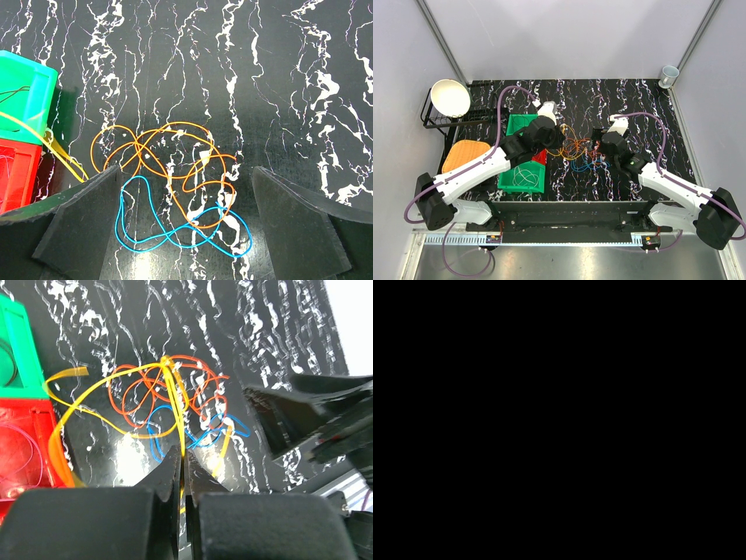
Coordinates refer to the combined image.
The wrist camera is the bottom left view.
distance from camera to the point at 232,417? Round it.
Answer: 42cm
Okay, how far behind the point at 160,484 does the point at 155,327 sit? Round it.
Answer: 29cm
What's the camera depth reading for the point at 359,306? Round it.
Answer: 54cm
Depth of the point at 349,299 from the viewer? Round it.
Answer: 56cm
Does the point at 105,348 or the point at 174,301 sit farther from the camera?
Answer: The point at 174,301
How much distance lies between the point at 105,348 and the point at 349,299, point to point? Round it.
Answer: 60cm
